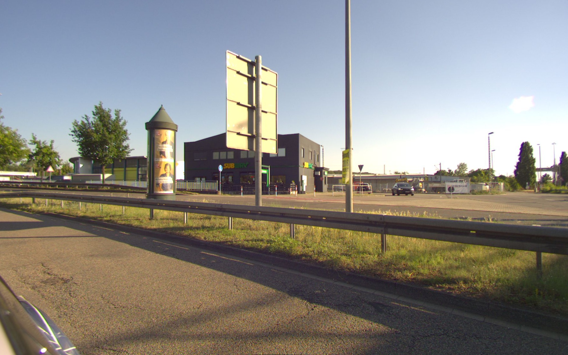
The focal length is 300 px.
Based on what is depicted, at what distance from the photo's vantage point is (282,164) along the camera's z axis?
37376mm

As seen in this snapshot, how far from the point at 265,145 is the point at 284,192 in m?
23.7

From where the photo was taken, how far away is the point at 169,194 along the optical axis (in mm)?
16183

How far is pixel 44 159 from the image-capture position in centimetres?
3875

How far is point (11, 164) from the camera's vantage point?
26.6m

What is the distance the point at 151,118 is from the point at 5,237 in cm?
958

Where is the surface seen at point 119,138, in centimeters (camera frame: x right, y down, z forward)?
(-1894, -431, 3489)

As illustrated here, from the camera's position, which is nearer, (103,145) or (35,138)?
(103,145)

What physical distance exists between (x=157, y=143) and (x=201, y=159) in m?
26.8

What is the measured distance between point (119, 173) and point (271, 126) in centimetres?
5277

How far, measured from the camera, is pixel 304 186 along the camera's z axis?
3662 cm

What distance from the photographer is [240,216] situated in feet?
22.3

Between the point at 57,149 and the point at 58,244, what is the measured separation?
139 ft

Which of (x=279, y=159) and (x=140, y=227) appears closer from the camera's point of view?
(x=140, y=227)

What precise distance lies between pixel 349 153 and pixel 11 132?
31.2 meters

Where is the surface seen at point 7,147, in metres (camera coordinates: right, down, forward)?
(-23.38, -2.45, 25.39)

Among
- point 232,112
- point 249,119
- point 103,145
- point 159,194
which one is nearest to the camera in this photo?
point 232,112

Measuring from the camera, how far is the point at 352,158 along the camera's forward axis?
26.1 feet

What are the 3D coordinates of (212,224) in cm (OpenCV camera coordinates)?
(-197, 136, 861)

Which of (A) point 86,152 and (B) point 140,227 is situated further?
(A) point 86,152

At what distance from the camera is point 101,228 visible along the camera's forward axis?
9249 mm

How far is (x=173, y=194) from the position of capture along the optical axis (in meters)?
16.4

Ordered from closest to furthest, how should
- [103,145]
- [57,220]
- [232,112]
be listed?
[232,112]
[57,220]
[103,145]
